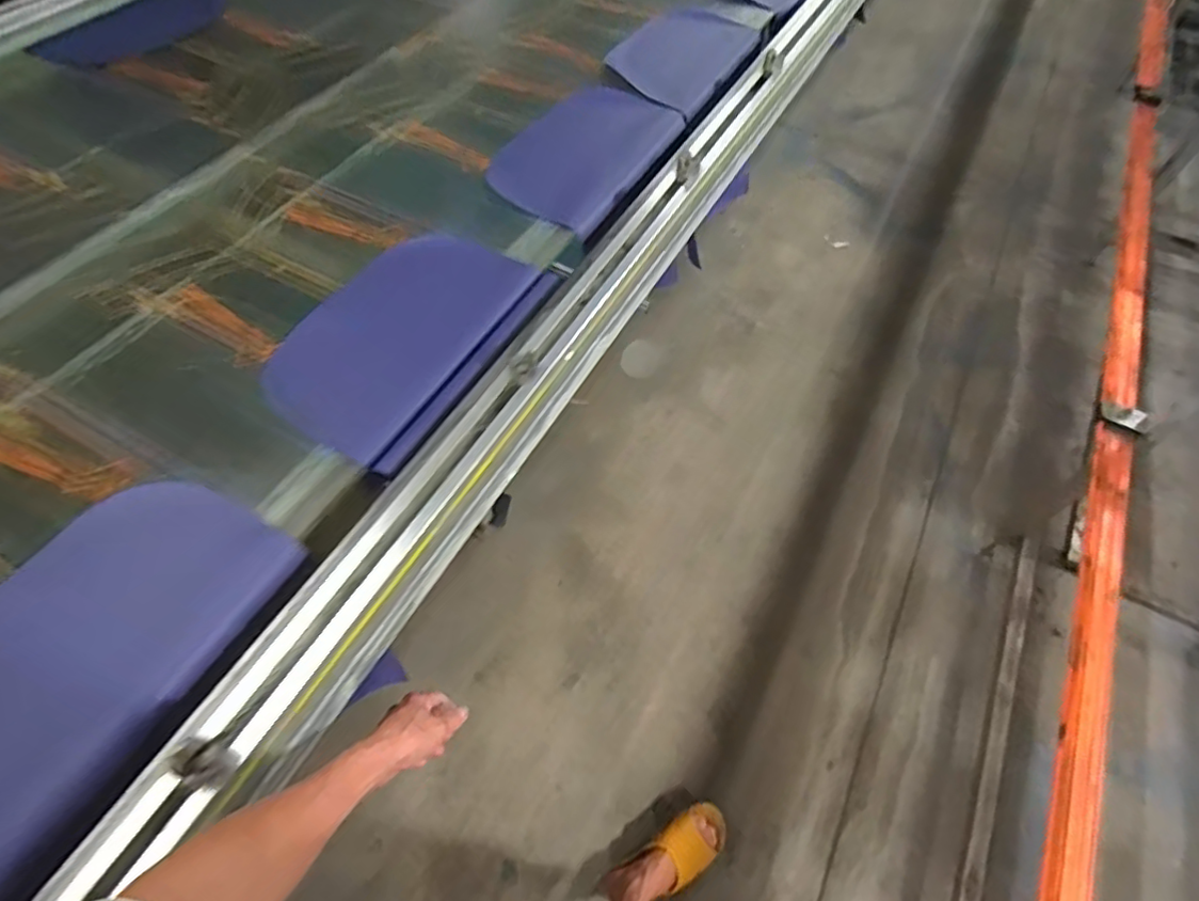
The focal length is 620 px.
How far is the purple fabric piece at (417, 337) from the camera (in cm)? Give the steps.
Opposite edges: (472, 242), (301, 433)
Physical span ≈ 34.2 cm
Span in the image = sqrt((472 - 301)^2 + (433 - 242)^2) = 256 px
Distance = focal length * physical span / span in the image = 620 * 34.2 / 256 = 82.8 cm
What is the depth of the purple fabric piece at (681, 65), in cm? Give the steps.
Opposite edges: (717, 15), (645, 98)
Physical span ≈ 21.3 cm
Span in the image = sqrt((717 - 645)^2 + (98 - 15)^2) = 110 px
Distance = focal length * physical span / span in the image = 620 * 21.3 / 110 = 120.1 cm
